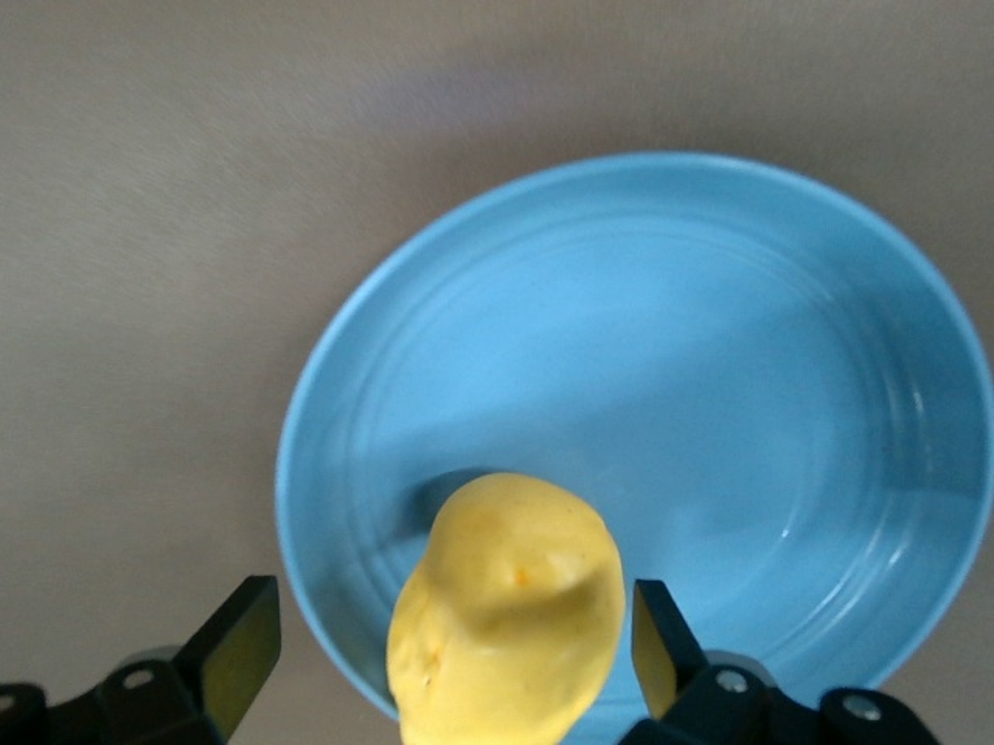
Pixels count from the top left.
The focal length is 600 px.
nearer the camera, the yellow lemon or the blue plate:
The yellow lemon.
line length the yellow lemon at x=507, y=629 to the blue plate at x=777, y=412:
0.103 m.
